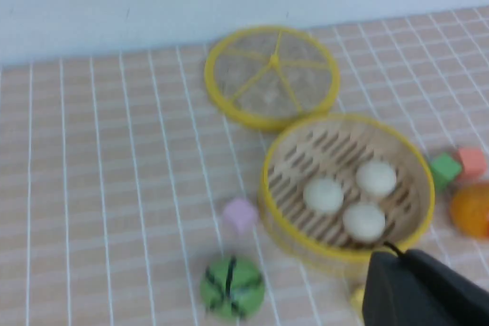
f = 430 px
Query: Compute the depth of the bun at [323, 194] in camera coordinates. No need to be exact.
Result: 0.54 m
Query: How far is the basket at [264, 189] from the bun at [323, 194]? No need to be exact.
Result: 0.08 m
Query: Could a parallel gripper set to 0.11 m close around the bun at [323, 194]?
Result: yes
